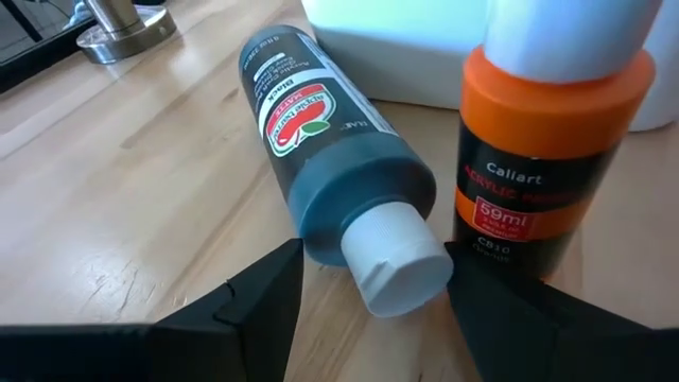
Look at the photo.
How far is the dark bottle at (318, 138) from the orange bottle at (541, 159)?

6.2 centimeters

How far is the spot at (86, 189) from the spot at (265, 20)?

22.1 centimeters

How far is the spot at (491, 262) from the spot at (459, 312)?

1.7 centimeters

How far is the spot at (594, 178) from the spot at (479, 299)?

3.7 centimeters

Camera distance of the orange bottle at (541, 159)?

6.7 centimeters

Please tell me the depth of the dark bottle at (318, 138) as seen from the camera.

10.6 centimeters

